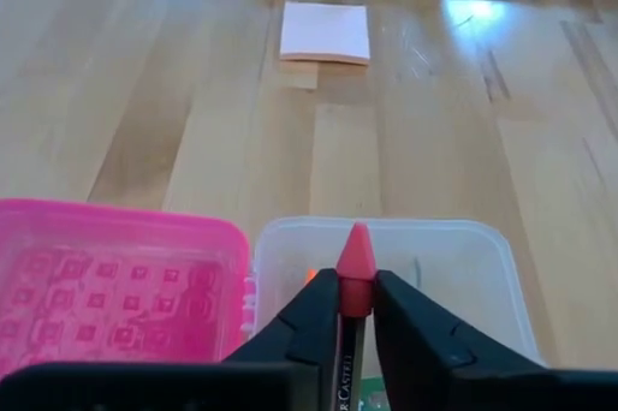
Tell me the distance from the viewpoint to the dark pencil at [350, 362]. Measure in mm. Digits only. 99
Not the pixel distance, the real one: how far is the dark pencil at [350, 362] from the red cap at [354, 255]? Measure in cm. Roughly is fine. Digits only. 3
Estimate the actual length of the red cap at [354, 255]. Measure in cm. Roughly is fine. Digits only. 3
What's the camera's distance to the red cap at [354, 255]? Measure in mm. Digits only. 104
